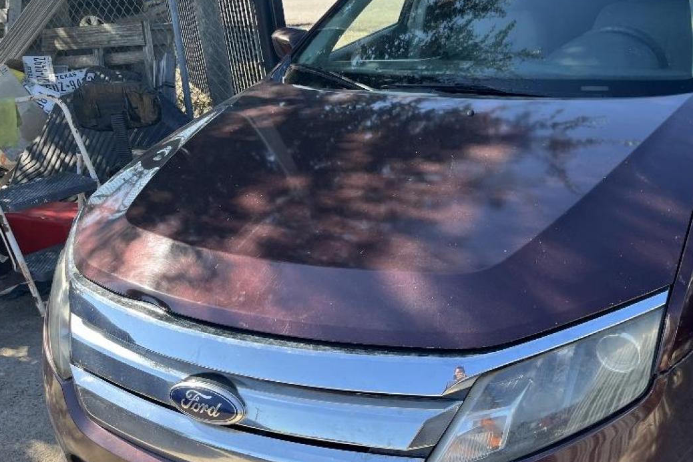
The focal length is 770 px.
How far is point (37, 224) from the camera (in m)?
3.859
